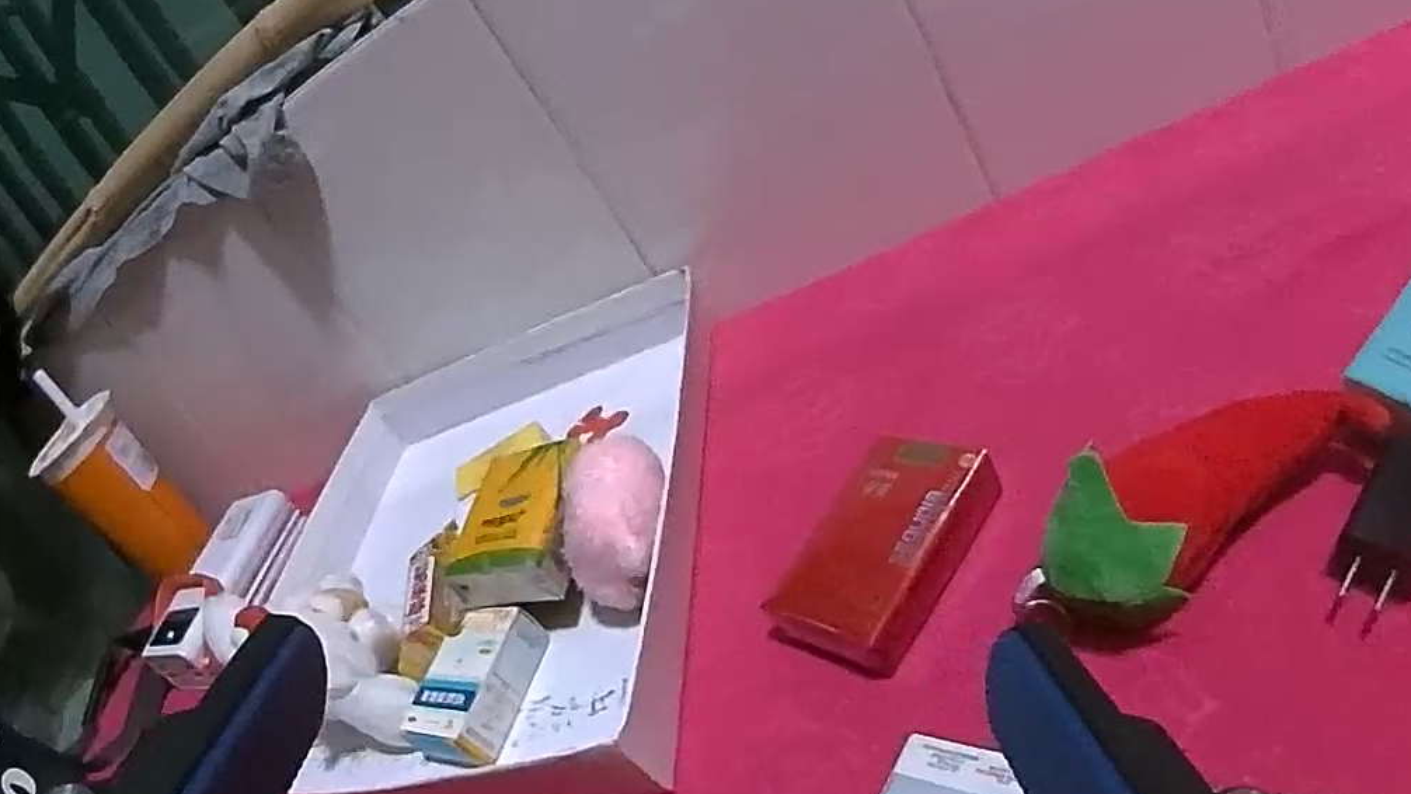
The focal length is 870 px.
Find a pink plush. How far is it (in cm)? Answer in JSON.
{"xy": [615, 486], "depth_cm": 33.8}
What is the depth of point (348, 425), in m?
0.603
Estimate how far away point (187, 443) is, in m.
0.638
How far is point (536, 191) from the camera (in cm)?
47.9
